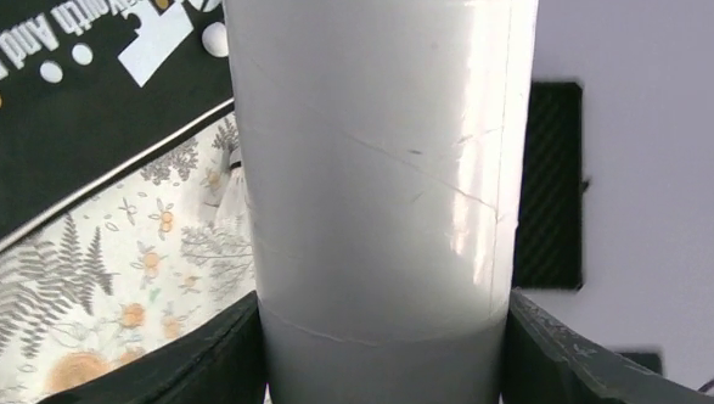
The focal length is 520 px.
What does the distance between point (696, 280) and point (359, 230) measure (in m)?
0.807

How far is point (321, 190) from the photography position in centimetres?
9.2

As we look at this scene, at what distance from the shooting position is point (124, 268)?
39.5 centimetres

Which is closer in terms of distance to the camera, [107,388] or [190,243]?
[107,388]

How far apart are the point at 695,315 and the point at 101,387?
84.2 cm

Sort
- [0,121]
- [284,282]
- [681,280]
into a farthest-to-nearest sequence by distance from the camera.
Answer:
[681,280], [0,121], [284,282]

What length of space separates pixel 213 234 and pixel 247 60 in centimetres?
39.7

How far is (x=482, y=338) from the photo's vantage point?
10.8 cm

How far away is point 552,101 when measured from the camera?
2.640ft

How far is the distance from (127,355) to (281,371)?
32.7 centimetres

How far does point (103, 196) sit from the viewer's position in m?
0.385

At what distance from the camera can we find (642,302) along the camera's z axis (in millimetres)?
753

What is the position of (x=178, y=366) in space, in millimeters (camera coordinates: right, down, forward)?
(-29, 27, 86)

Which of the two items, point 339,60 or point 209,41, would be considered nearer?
point 339,60

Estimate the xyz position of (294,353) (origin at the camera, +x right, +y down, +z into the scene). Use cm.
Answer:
(-1.3, 3.2, 10.9)

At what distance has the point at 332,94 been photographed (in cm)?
8.6

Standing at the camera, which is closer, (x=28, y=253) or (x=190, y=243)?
(x=28, y=253)

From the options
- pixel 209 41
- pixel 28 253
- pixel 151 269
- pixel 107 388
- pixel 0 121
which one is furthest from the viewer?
pixel 209 41

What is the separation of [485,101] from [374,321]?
4.5cm

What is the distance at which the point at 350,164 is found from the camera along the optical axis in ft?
0.293

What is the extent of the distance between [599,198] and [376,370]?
0.795 metres

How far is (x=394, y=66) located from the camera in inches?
3.28

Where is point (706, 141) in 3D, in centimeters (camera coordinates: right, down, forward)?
(51.2, -8.9, 73.0)
